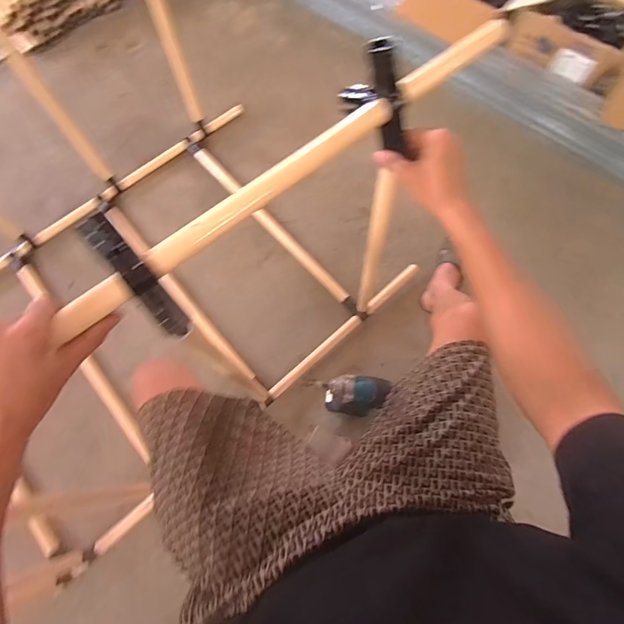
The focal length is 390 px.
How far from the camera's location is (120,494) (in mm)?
994

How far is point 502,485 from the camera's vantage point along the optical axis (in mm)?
534

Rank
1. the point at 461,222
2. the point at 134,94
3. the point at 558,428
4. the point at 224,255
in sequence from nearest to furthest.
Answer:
the point at 558,428 < the point at 461,222 < the point at 224,255 < the point at 134,94

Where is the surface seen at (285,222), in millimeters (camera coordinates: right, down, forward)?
(-85, -292, 1263)

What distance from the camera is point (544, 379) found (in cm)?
38.6

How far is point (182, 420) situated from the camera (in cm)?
55.8

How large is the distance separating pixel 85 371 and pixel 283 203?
75.2 centimetres

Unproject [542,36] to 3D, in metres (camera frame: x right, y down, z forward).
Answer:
(0.686, -0.819, 1.153)

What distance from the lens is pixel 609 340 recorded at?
44.95 inches

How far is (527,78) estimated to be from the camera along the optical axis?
4.033 ft

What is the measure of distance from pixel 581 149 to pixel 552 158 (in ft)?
0.356

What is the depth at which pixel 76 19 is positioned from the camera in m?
1.485

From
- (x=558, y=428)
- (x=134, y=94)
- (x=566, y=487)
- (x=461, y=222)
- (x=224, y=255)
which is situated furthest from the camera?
(x=134, y=94)

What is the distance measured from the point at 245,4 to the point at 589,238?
1.555 metres

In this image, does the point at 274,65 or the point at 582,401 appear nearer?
the point at 582,401

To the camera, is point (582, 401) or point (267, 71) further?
point (267, 71)

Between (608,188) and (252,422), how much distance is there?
4.161 feet

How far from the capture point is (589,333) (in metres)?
1.170

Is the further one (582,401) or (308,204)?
(308,204)

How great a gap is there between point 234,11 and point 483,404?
1.775m

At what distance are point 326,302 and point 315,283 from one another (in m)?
0.071

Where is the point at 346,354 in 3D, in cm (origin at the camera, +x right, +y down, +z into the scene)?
(9.5, 11.6, 106.2)

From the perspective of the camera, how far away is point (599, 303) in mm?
1159
